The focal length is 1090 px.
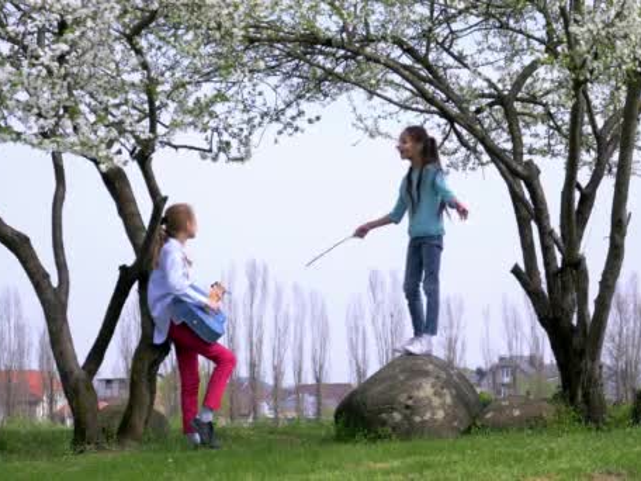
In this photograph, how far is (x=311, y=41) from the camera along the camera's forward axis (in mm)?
14483

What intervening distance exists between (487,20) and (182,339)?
731 cm

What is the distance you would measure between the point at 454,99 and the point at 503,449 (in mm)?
6295

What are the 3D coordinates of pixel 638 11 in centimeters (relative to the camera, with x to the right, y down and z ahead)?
(362, -260, 1226)

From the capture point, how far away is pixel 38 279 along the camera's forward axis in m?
13.7

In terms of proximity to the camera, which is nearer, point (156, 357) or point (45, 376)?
point (156, 357)

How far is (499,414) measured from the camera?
13337 millimetres

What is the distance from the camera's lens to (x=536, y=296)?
14845 millimetres

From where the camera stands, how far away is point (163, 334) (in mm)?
11767

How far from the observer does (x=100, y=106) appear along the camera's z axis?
12182mm

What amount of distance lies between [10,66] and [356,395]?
215 inches

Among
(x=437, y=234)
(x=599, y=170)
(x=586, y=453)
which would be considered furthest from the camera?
(x=599, y=170)

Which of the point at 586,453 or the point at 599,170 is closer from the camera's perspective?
the point at 586,453

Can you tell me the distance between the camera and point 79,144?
10790 millimetres

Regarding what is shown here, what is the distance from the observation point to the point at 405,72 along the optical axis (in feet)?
48.4

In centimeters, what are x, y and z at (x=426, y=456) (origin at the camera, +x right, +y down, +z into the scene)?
(101, 205, 1028)

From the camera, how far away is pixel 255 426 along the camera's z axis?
18.7m

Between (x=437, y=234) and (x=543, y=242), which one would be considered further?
(x=543, y=242)

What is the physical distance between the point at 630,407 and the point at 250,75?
708 cm

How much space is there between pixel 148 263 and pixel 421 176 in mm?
3473

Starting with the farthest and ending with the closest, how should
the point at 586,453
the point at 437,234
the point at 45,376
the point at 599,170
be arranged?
the point at 45,376
the point at 599,170
the point at 437,234
the point at 586,453

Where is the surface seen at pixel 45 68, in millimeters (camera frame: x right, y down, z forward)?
(-2901, -1818, 11528)

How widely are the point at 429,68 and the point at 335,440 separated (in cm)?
577
